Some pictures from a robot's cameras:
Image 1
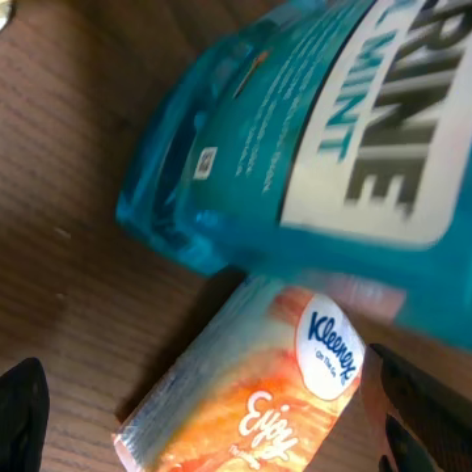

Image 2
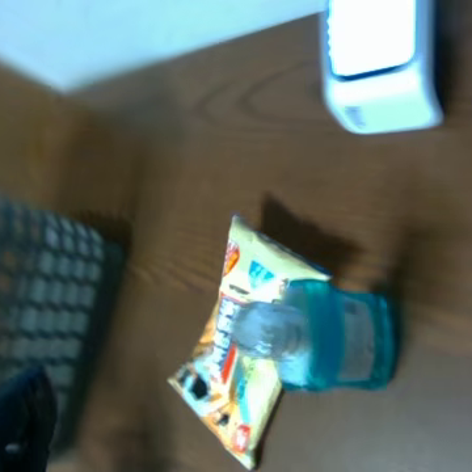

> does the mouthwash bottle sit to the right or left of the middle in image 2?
Right.
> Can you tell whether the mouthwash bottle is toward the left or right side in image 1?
Right.
